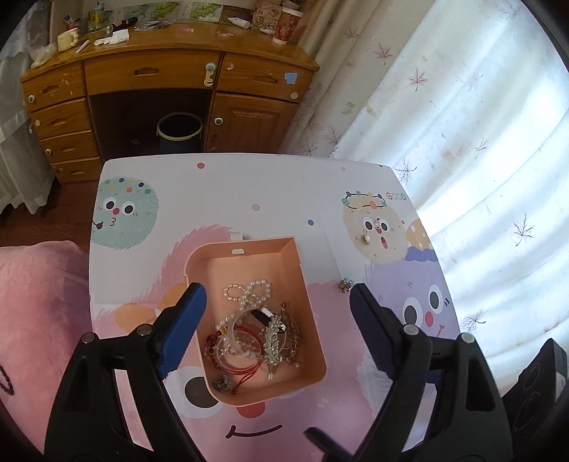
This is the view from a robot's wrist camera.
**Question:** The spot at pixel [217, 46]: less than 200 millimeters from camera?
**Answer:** No.

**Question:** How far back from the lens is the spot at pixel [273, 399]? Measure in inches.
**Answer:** Approx. 8.0 inches.

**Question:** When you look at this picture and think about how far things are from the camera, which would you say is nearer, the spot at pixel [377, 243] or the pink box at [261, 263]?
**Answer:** The pink box at [261, 263].

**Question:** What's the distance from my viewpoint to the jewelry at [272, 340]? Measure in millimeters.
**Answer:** Approx. 209 millimeters.

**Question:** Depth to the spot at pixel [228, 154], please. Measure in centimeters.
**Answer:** Approx. 36.5 centimeters.

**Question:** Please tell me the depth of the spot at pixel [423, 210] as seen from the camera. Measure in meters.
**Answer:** Approx. 0.480 meters.

